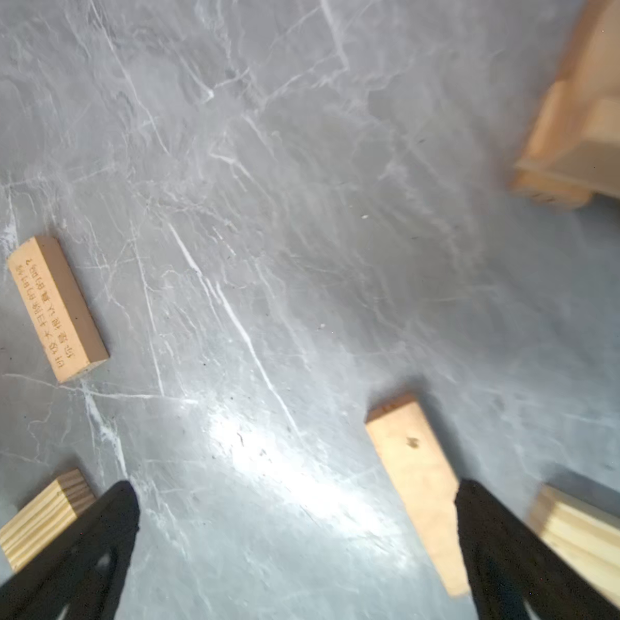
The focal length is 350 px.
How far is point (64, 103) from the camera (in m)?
0.203
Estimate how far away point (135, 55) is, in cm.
19.0
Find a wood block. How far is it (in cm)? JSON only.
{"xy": [40, 267], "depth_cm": 19.4}
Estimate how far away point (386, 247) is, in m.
0.162
